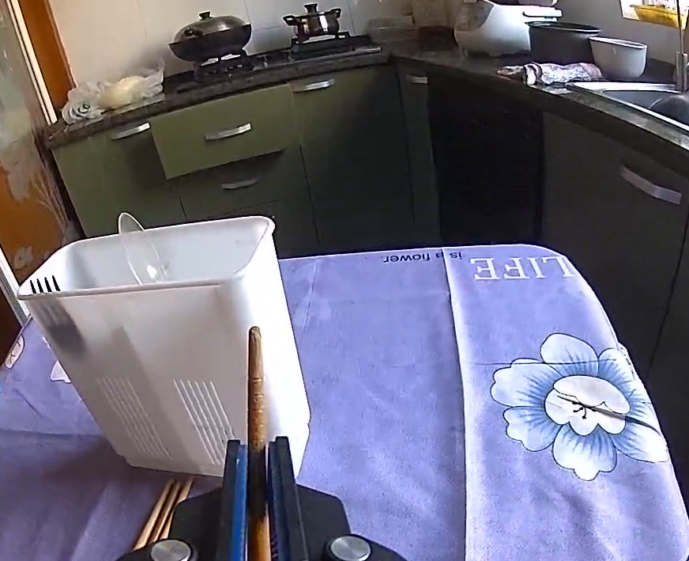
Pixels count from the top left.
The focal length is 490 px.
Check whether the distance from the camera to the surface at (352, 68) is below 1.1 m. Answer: nope
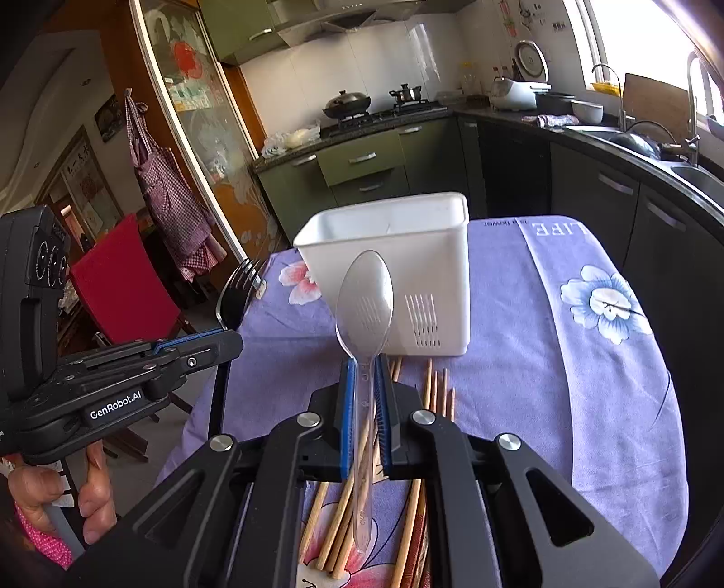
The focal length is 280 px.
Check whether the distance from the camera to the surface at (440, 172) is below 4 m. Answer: yep
